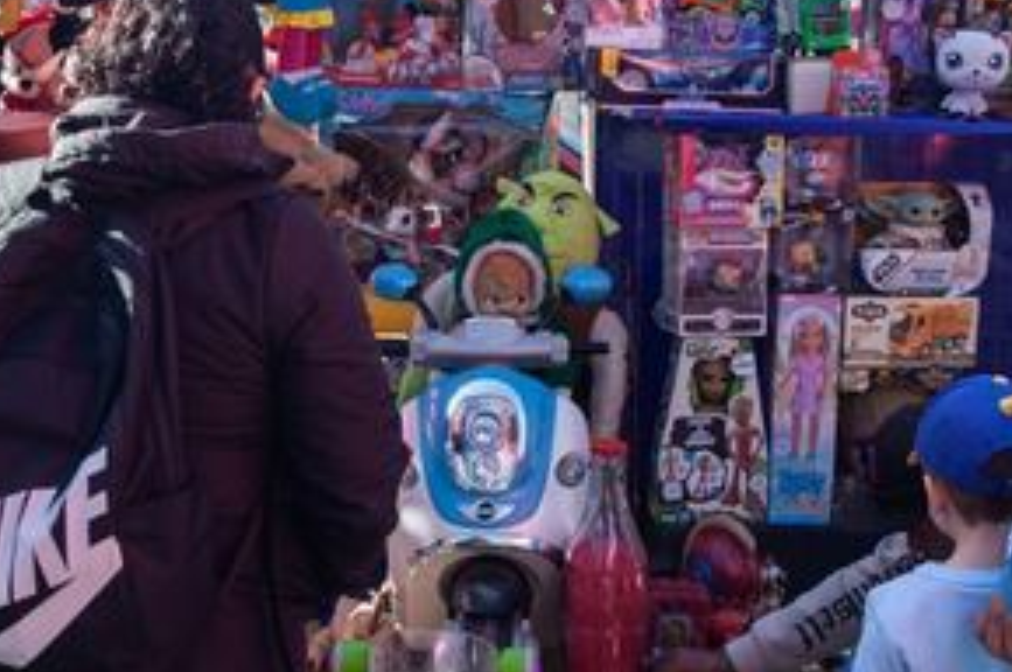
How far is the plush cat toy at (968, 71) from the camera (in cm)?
492.6
